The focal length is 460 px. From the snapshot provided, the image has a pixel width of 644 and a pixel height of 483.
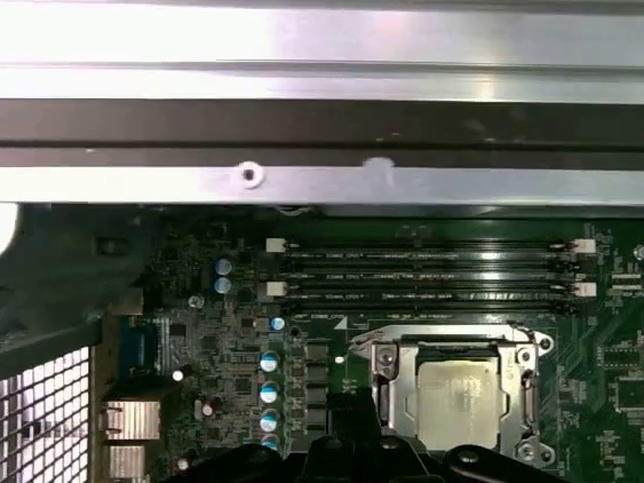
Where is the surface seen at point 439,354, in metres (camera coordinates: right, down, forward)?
(0.058, 0.055, 0.223)

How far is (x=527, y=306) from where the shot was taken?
0.747 feet

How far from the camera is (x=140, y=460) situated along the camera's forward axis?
19.7cm

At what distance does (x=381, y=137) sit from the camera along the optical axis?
0.261ft

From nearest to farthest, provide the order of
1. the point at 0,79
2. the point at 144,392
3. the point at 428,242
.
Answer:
the point at 144,392 < the point at 428,242 < the point at 0,79

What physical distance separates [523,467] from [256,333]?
14.6cm

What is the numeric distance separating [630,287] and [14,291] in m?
0.263

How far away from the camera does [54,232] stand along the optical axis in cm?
11.4

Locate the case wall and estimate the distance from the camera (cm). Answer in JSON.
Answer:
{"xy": [326, 81], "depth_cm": 25.9}

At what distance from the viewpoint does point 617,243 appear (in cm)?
23.1

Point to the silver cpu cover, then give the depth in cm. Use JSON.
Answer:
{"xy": [527, 380], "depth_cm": 22.3}

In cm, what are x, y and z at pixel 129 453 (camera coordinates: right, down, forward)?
(-8.3, 9.2, 19.7)

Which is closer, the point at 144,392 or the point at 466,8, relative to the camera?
the point at 144,392

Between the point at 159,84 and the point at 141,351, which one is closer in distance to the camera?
the point at 141,351

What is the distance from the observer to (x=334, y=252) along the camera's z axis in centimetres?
22.7

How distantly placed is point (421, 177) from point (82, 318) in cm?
12.9

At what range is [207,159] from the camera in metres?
0.080

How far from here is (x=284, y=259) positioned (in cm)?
21.8

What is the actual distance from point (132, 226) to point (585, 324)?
0.716 feet
